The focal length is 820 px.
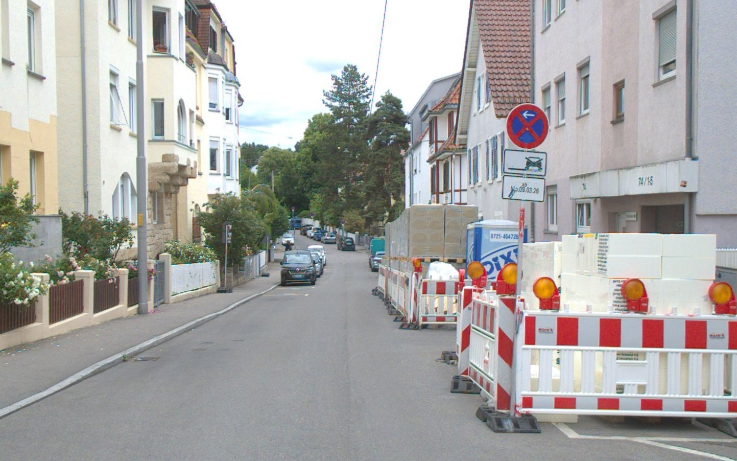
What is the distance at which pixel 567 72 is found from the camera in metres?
22.3

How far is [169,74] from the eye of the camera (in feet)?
102

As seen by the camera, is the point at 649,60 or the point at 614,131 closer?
the point at 649,60

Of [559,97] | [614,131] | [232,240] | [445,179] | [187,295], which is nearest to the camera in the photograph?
[614,131]

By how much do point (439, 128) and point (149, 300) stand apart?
31.2 m

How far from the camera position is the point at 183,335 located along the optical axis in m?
17.5

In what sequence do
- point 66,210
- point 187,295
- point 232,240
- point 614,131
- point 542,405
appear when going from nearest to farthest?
point 542,405
point 614,131
point 66,210
point 187,295
point 232,240

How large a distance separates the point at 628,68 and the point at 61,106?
16.5 metres

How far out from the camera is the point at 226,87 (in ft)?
163

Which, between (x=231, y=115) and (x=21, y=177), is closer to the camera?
(x=21, y=177)

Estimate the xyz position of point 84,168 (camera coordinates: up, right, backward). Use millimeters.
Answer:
(1797, -8690, -25084)

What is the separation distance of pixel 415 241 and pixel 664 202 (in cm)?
656

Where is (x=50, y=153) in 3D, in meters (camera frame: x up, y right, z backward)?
(1.86, -8.04, -20.73)

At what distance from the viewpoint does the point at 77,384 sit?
10526 millimetres

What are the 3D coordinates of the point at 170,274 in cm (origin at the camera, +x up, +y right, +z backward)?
(-130, -610, -2527)

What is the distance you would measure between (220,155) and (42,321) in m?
30.8

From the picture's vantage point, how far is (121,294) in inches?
787

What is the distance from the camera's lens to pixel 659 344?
7.65 m

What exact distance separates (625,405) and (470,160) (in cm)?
3189

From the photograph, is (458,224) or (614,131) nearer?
(614,131)

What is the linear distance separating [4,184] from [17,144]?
3.12 feet

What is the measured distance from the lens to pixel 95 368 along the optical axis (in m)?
11.5

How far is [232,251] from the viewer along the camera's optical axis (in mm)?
40657
